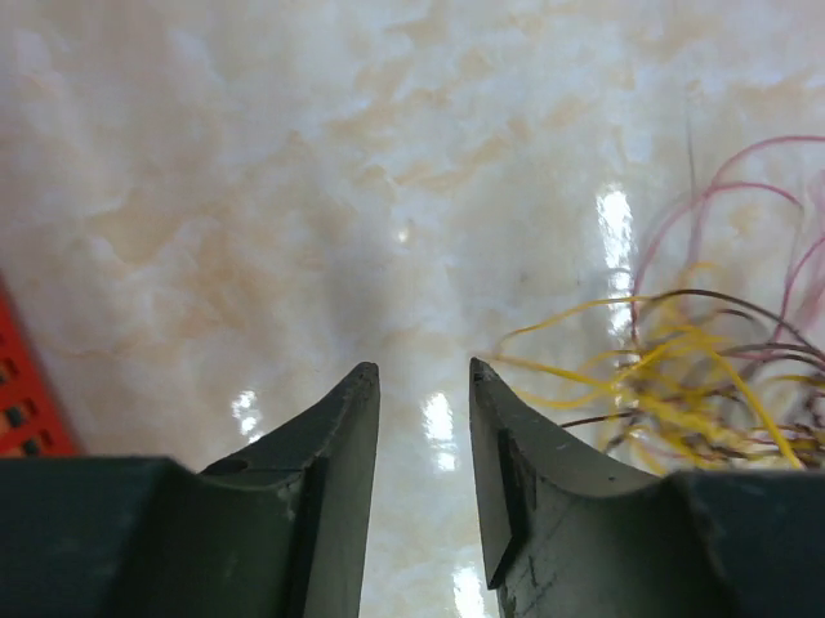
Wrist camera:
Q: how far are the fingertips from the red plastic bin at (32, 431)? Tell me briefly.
Measured at the fingertips, my distance to the red plastic bin at (32, 431) is 176 millimeters.
